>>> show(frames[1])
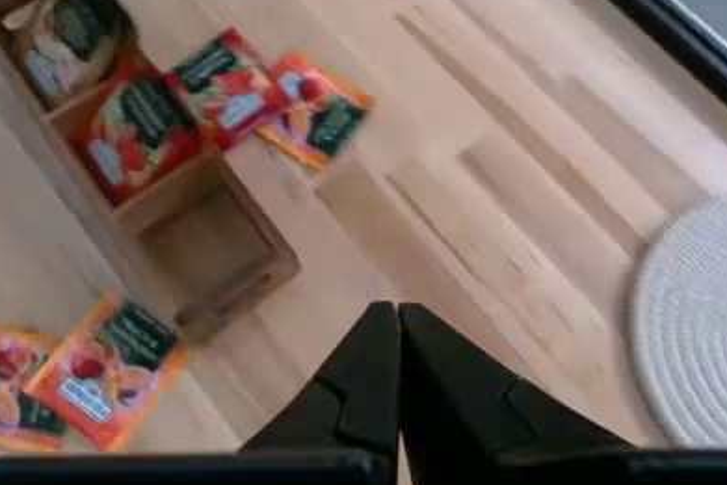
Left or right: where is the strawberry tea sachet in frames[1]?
Left

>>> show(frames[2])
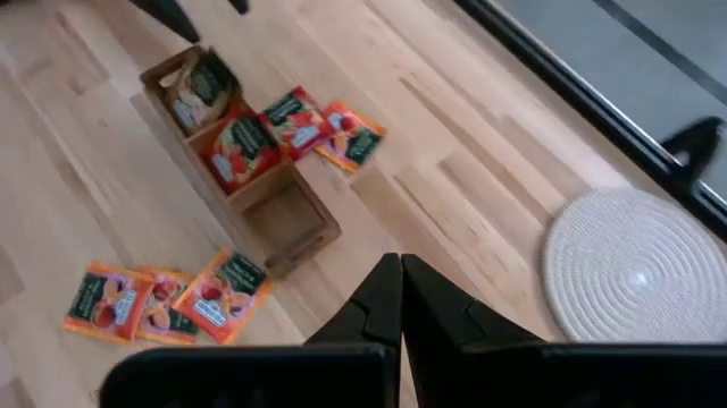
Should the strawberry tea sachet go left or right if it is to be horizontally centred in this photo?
Right

